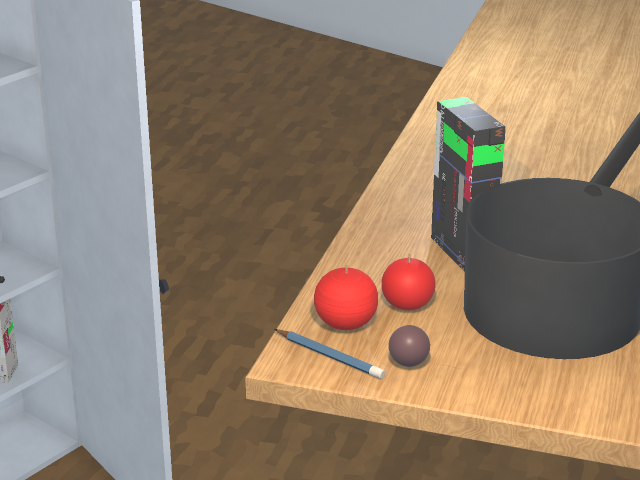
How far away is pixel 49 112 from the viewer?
92.83 inches

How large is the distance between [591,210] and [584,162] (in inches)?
12.85

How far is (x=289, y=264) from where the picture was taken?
134.37 inches

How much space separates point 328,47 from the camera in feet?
16.065

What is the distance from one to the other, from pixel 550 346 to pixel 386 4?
356.5cm

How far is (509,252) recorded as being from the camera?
4.307 ft

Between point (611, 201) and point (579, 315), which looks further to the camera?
point (611, 201)

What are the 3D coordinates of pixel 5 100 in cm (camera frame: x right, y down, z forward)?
(-58.8, -26.1, 243.1)

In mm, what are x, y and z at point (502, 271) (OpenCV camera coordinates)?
(186, 32, 1329)

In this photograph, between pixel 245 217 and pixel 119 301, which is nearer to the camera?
pixel 119 301

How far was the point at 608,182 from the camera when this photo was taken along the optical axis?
146.5 centimetres

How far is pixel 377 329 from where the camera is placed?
4.594 feet

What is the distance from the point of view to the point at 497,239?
148.1 centimetres

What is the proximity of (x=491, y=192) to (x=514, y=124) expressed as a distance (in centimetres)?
47.7

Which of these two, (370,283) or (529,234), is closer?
(370,283)

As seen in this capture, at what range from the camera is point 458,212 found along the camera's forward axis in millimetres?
1498

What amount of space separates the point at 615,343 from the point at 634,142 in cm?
28.1
